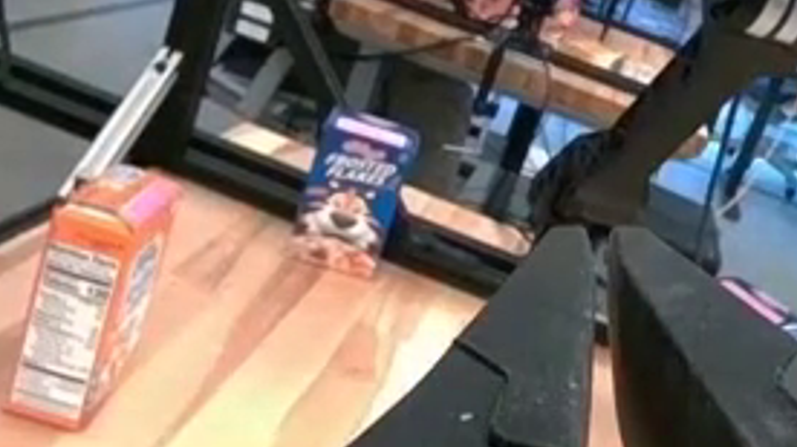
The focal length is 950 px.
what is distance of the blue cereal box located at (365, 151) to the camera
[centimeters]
72.9 centimeters

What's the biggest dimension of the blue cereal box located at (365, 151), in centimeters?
12.6 centimeters

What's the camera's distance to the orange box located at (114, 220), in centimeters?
45.8 centimeters

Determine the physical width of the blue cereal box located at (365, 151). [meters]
0.071 meters

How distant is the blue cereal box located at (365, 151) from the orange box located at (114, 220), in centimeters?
28.3 centimeters

